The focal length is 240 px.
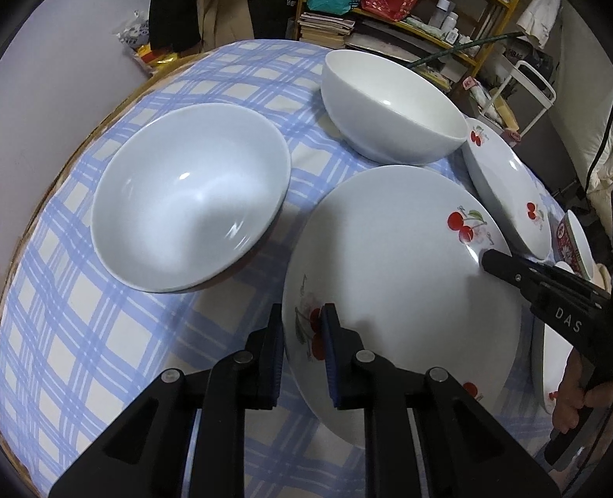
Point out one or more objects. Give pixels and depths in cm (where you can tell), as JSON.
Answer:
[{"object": "round table", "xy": [93, 339]}, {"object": "cherry-printed plate", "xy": [401, 292], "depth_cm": 15.2}]

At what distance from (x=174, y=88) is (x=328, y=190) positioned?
235 mm

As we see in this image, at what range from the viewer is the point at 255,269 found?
5.41 inches

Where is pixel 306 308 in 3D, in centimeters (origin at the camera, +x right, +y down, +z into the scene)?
(0.0, 3.1, 12.4)

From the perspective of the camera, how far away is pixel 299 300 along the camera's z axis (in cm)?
12.0

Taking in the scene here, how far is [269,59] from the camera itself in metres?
0.241

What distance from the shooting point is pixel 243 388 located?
2.62 inches

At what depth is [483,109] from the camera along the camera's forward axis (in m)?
0.531

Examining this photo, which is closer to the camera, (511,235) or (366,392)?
(366,392)

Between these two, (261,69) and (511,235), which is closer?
(511,235)

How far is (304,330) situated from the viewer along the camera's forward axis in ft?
0.387

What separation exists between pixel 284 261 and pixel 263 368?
7.5 cm

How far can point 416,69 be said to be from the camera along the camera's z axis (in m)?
0.650

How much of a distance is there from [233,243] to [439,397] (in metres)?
0.133

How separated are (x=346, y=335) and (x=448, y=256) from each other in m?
0.119

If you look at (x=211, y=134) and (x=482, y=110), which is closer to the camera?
(x=211, y=134)

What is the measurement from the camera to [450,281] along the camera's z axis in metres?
0.157

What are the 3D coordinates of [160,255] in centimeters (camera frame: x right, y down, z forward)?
(-9.5, 0.4, 13.6)
